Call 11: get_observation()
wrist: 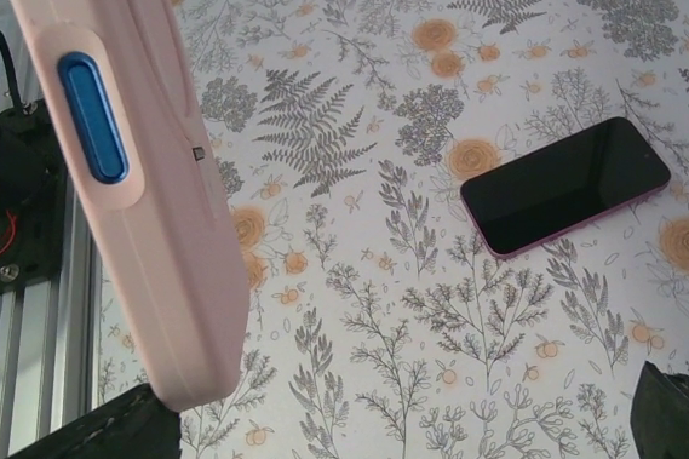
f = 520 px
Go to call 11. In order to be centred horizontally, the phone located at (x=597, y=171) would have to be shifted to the left.
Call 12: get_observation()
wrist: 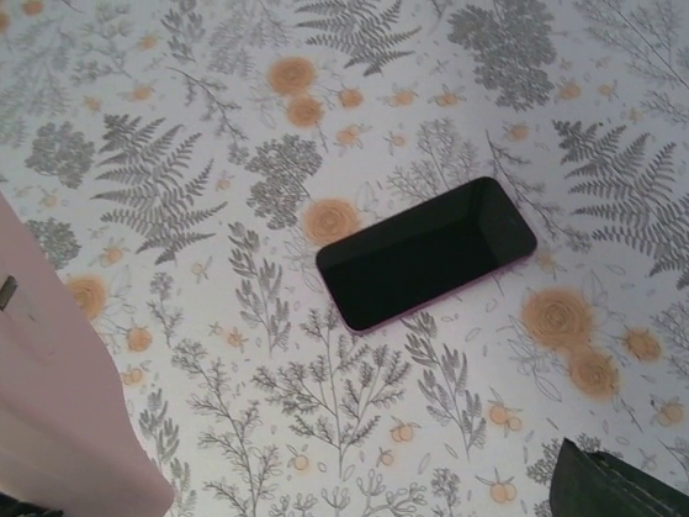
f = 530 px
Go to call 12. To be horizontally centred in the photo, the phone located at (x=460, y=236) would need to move left.
